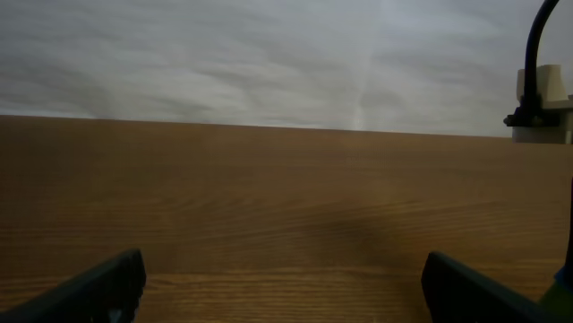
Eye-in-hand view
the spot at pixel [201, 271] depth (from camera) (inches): 11.8
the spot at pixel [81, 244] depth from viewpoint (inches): 12.3
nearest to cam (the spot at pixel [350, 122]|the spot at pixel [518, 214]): spot at pixel [518, 214]
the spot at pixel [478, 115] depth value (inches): 27.0
